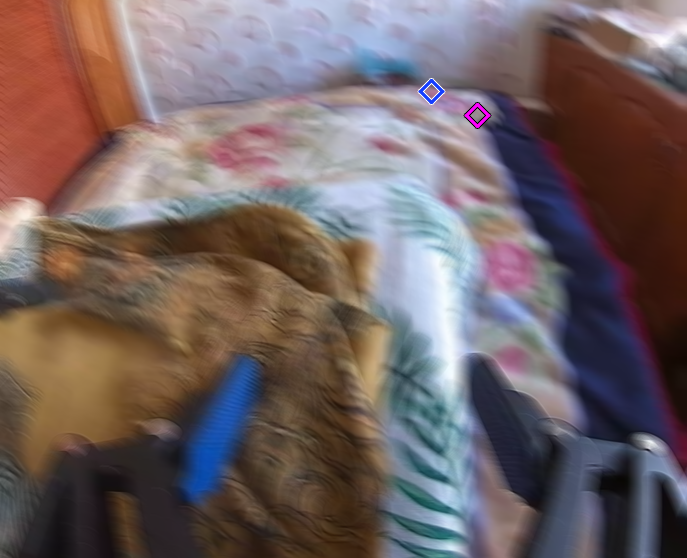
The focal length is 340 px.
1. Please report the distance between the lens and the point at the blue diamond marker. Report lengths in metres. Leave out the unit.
1.05
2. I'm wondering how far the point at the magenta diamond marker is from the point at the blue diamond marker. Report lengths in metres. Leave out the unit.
0.23
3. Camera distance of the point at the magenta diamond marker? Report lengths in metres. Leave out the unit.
0.92
